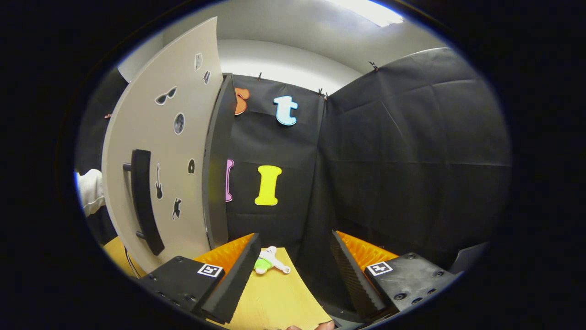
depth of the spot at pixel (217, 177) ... 54.0 centimeters.
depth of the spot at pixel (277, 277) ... 53.8 centimeters.
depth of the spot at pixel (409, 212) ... 46.2 centimeters.
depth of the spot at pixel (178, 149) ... 23.7 centimeters.
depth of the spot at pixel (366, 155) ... 76.0 centimeters.
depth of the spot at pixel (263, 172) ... 106.8 centimeters.
